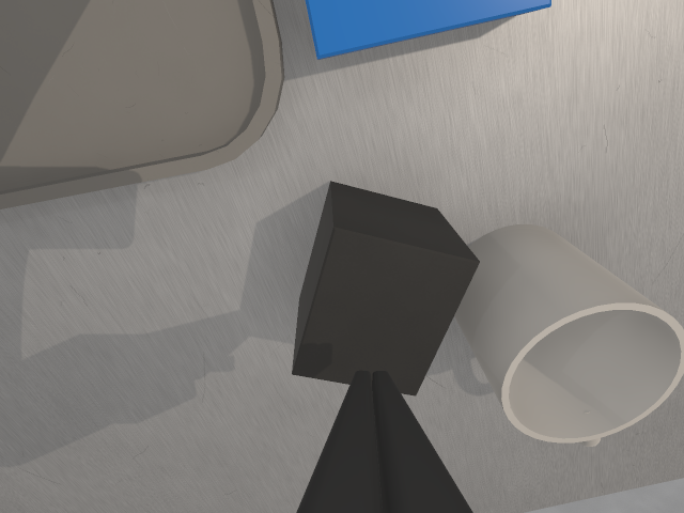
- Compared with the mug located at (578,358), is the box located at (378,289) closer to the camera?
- Yes
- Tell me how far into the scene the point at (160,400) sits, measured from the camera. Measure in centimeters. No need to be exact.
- Approx. 26 centimeters
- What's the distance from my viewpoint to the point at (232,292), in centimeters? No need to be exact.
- Approx. 22 centimeters
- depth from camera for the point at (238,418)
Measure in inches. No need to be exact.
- Approx. 10 inches
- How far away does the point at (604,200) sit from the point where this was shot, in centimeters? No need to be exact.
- Approx. 21 centimeters
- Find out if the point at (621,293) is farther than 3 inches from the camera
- Yes
